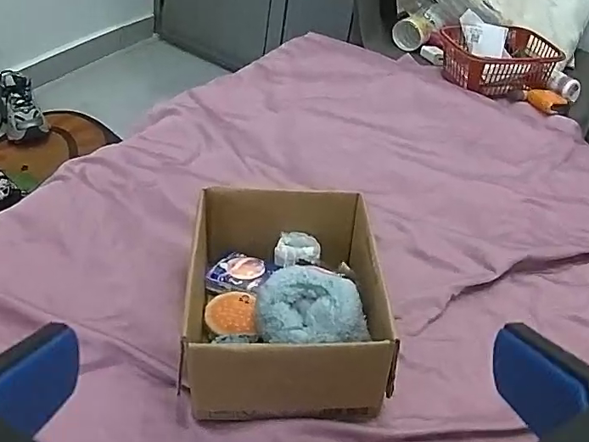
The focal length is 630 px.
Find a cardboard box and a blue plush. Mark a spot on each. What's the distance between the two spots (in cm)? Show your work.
Cardboard box: pixel (232, 380), depth ≈ 44.4 cm
Blue plush: pixel (303, 303), depth ≈ 50.6 cm
Offset in the image plane ≈ 7.0 cm
Depth offset = 50.6 − 44.4 = 6.2 cm
Total distance = √(offset in the image plane² + depth offset²) = √(7.0² + 6.2²) = 9.4 cm
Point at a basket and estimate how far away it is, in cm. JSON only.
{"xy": [496, 77], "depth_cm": 99.4}
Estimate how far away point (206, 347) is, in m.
0.425
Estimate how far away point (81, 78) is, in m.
1.804
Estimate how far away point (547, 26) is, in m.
1.176
